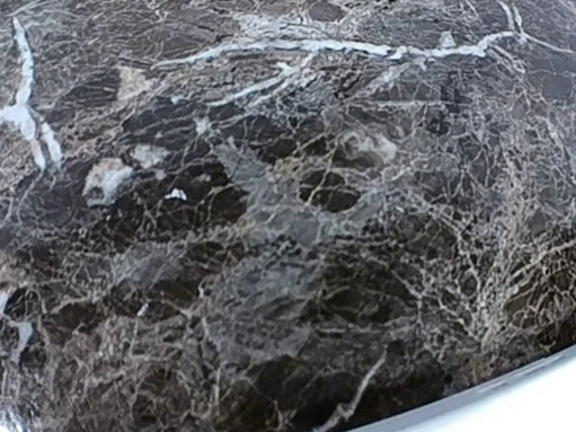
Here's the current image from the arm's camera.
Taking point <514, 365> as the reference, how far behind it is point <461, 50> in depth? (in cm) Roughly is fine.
5
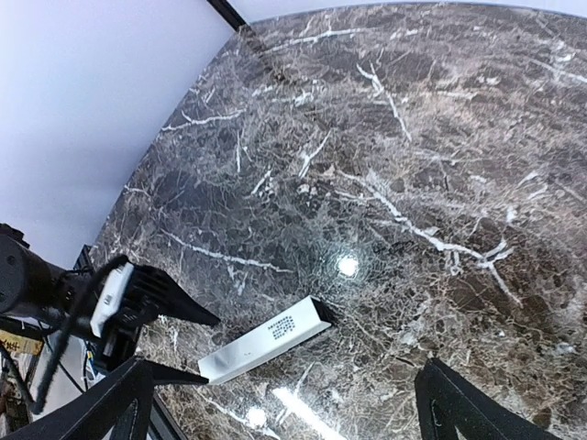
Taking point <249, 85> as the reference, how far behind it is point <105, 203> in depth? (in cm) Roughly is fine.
14
